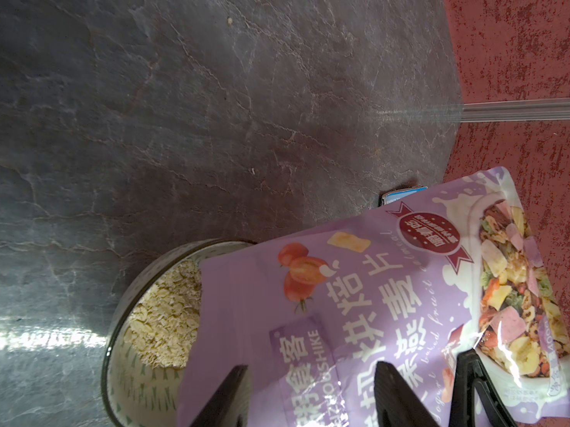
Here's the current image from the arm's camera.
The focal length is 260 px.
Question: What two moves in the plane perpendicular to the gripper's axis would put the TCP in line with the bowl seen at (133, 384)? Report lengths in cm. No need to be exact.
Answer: Move the gripper 10 centimeters left and 5 centimeters down.

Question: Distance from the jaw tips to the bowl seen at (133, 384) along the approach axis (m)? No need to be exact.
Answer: 0.03 meters.

